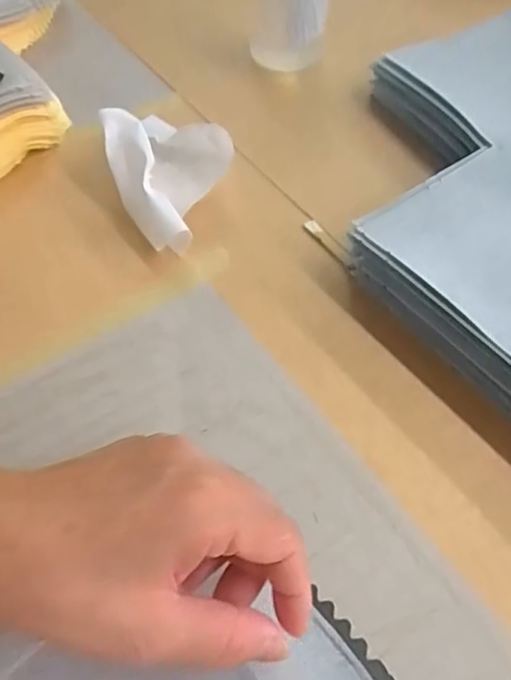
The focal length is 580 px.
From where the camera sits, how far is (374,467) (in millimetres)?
326

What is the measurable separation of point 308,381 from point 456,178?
0.579ft

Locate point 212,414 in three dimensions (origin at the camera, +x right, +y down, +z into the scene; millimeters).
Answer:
(-25, 42, 334)

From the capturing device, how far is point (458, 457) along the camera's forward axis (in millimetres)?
333

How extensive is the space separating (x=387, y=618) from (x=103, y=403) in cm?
17.7

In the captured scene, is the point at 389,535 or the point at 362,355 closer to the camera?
the point at 389,535

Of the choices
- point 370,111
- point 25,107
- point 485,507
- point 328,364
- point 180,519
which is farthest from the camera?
point 370,111

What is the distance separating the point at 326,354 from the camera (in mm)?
360

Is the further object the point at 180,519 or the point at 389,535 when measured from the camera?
the point at 389,535

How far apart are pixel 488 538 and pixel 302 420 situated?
10.8 cm

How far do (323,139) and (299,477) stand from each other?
0.320 metres

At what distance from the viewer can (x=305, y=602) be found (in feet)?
0.800

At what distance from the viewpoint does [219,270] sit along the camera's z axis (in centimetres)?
38.0

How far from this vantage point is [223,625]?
22.9cm

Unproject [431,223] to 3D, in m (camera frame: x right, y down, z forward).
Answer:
(0.111, -0.075, 0.368)

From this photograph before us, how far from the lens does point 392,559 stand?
302 mm

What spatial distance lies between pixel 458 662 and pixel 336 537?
0.071m

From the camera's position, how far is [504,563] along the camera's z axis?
0.306 metres

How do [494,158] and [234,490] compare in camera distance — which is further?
[494,158]

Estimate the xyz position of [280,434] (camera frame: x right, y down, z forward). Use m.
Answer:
(0.013, 0.052, 0.332)

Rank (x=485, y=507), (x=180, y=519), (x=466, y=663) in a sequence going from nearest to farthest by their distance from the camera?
1. (x=180, y=519)
2. (x=466, y=663)
3. (x=485, y=507)

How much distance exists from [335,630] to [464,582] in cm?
6.9

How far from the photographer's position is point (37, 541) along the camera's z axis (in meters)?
0.199
